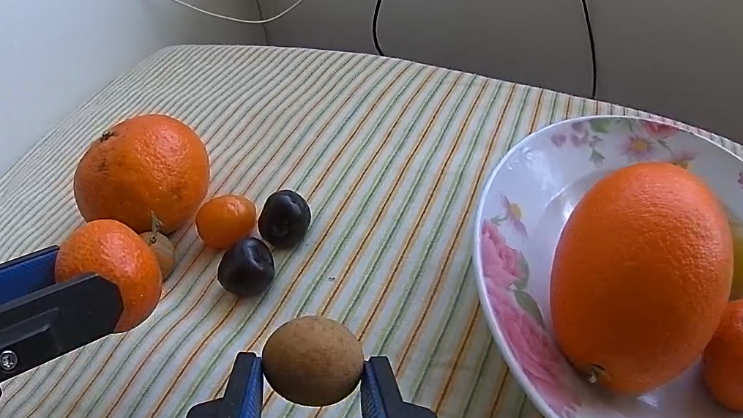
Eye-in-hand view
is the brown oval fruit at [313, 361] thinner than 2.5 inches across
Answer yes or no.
Yes.
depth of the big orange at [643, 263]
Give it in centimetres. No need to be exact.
9 centimetres.
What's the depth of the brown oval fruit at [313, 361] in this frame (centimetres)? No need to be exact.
11 centimetres.
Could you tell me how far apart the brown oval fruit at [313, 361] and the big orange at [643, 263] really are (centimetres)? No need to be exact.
9 centimetres.
